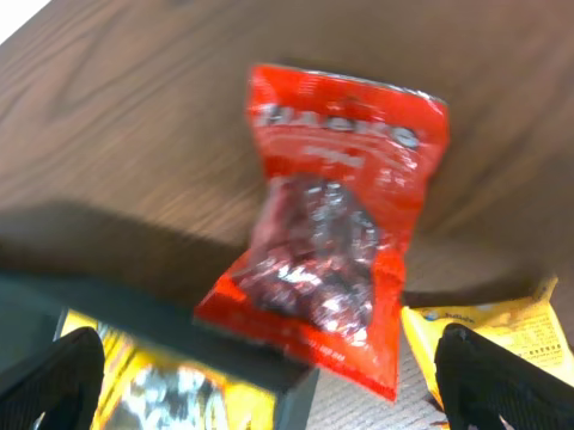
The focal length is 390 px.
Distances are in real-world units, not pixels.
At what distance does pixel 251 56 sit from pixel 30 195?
0.208 metres

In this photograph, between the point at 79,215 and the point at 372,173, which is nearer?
the point at 372,173

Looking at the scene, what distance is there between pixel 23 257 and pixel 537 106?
364 mm

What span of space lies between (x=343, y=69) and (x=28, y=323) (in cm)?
28.9

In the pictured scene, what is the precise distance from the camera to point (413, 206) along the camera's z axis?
0.705 feet

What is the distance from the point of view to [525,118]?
0.219 metres

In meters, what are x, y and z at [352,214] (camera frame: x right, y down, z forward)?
(0.033, 0.000, 0.200)

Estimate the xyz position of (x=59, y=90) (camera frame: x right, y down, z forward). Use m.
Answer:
(-0.190, -0.104, 0.312)

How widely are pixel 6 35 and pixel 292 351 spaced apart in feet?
1.239

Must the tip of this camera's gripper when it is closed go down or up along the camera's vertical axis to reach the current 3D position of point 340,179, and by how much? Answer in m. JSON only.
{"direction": "up", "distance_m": 0.053}

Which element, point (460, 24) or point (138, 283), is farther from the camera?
point (138, 283)

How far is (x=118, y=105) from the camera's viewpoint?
29.2cm

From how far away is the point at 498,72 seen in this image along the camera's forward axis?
0.743 ft

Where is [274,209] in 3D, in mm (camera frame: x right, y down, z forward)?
(-7, -3, 197)

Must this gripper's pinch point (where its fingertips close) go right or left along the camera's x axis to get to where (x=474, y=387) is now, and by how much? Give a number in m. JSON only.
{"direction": "right", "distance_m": 0.043}

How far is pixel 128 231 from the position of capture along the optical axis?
0.890ft

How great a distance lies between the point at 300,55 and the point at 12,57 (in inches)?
10.59

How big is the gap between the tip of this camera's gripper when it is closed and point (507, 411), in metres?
0.051

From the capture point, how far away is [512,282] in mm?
207

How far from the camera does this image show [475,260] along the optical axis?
213 millimetres

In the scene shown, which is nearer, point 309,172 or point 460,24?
point 309,172

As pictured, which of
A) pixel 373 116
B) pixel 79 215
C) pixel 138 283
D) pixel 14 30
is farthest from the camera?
pixel 14 30

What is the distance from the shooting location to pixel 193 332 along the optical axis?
22.0 cm

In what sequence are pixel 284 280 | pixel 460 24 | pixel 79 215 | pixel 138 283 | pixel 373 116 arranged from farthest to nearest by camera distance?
pixel 79 215 → pixel 138 283 → pixel 460 24 → pixel 373 116 → pixel 284 280

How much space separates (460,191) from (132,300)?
213 mm

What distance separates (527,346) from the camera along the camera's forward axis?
17.6cm

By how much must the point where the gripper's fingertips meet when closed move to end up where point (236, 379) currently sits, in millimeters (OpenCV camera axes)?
(-19, 43, 88)
